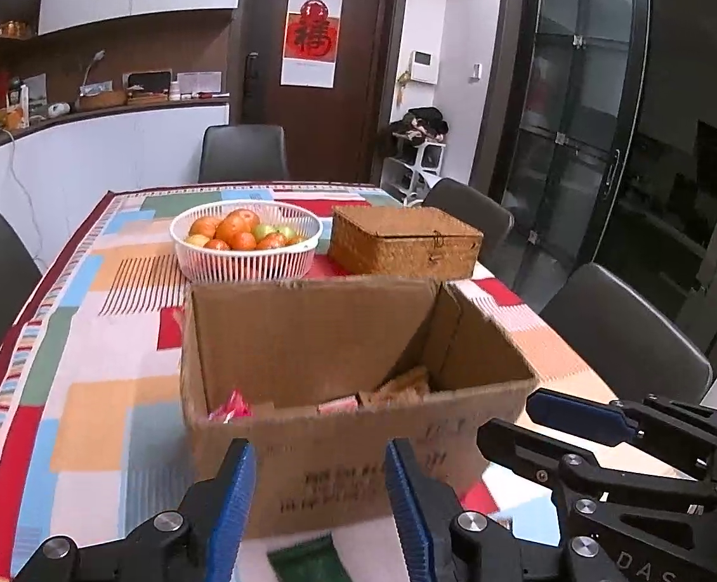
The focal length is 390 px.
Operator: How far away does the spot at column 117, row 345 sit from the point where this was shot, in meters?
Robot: ~0.41m
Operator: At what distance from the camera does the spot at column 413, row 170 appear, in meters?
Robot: ~2.15m
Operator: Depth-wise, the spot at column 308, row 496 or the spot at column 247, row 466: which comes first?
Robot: The spot at column 247, row 466
